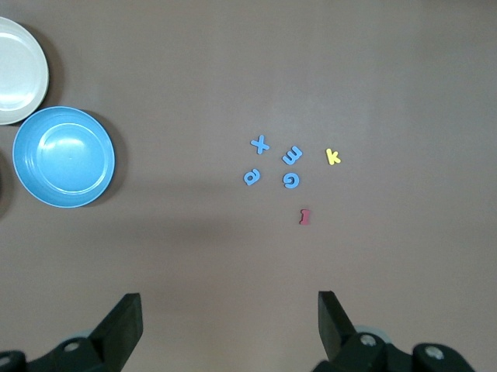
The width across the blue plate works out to 19.7 centimetres.
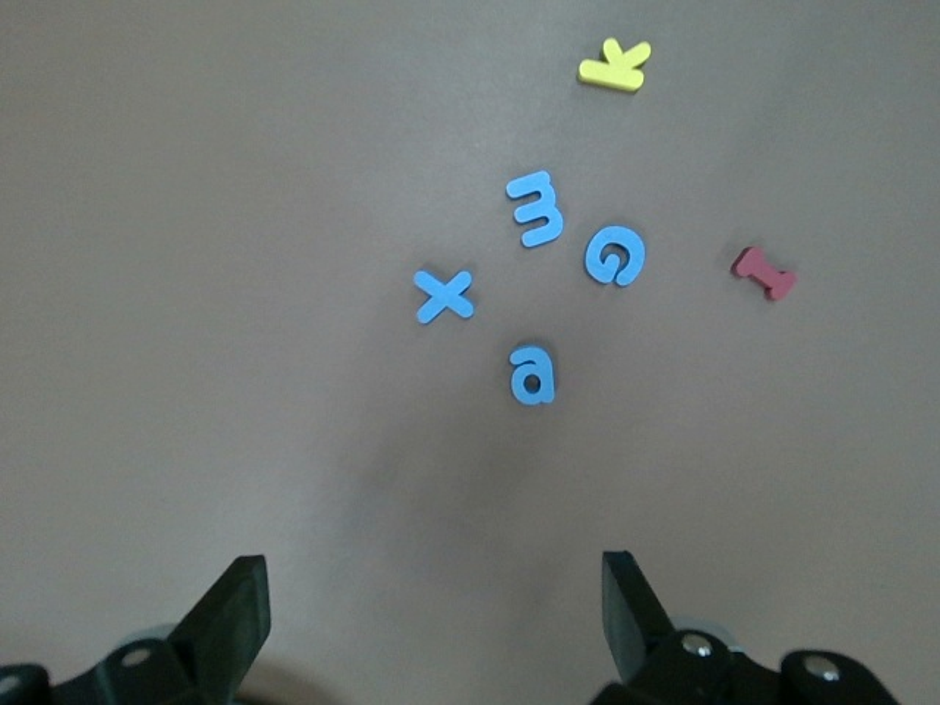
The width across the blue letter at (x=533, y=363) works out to 2.4 centimetres.
